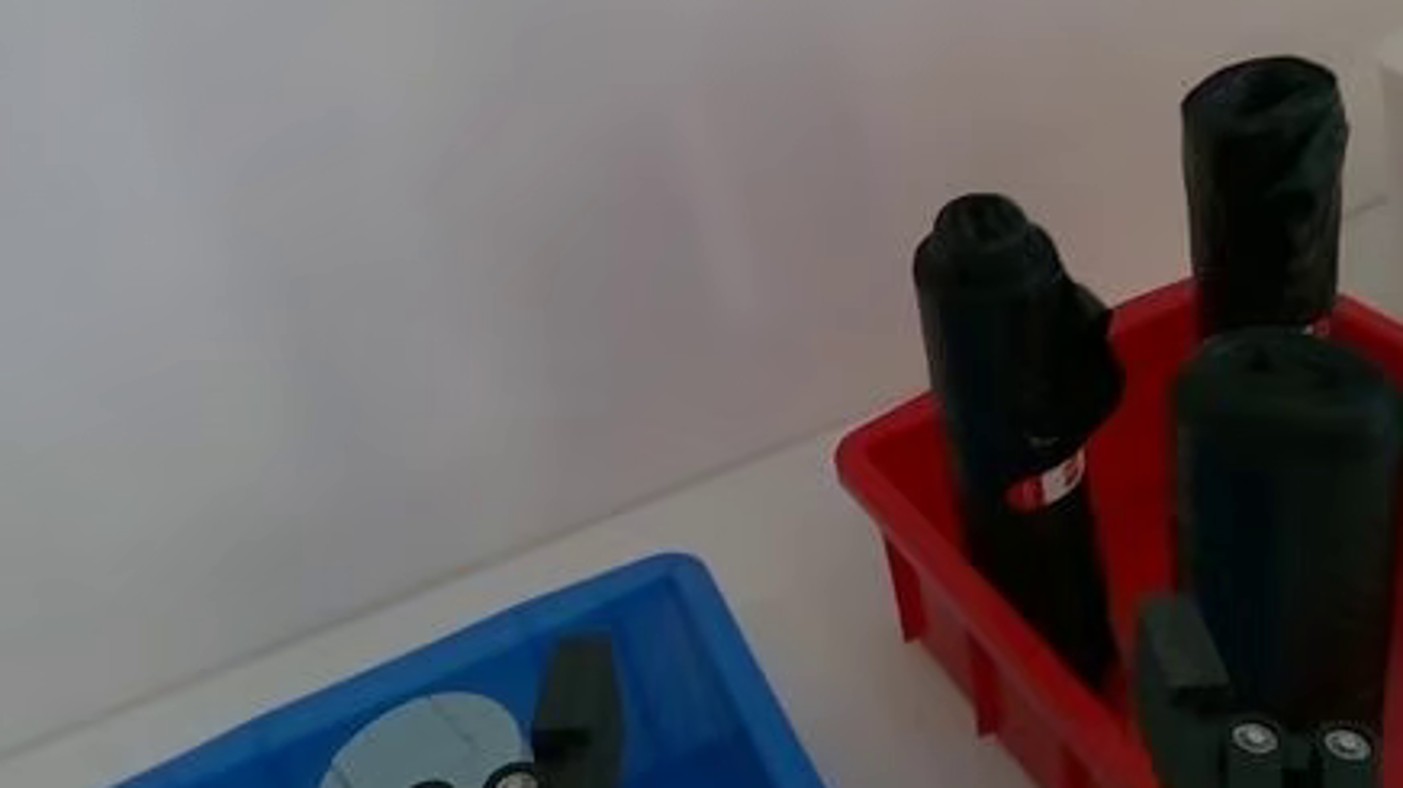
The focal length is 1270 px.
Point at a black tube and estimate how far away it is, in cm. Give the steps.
Pixel: (1028, 377)
Opposite edges: (953, 457), (1098, 425)
Apparent span = sqrt((1098 - 953)**2 + (457 - 425)**2) = 148 px
Physical span ~ 3.8 cm
Distance = focal length * physical span / apparent span = 1270 * 3.8 / 148 = 32.6 cm
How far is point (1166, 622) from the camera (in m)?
0.17
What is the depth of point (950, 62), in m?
0.48
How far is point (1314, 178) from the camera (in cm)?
33.6
